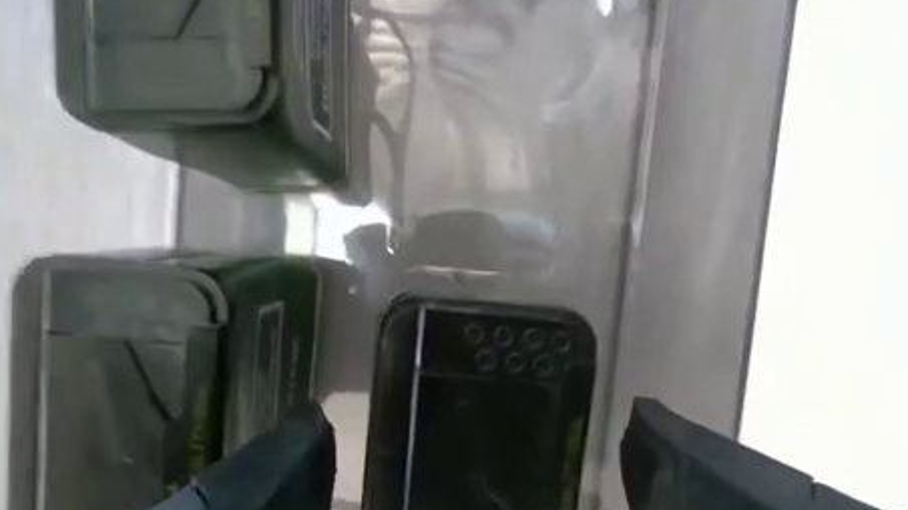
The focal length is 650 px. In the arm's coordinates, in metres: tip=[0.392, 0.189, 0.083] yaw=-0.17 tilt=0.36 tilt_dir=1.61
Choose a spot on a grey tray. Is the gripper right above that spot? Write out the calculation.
Grey tray: pixel (696, 256)
Where the gripper would land: (475, 435)
Gap right in the picture ~ 0.057 m
Gap up in the picture ~ 0.036 m
Picture right, in the arm's axes = (cos(yaw), sin(yaw)) = (cos(-0.17), sin(-0.17)) = (0.986, -0.169)
Picture up, in the arm's axes = (-sin(yaw), cos(yaw)) = (0.169, 0.986)
Move = gap right * picture right + gap up * picture up = 0.057 * (0.986, -0.169) + 0.036 * (0.169, 0.986) = (0.062, 0.026) m
Target = tip + move = (0.392, 0.189) + (0.062, 0.026) = (0.454, 0.215) m
Distance to move = sqrt(0.062**2 + 0.026**2) = 0.067 m
Lined up (within 0.02 m)? 0.067 >= 0.02, so no
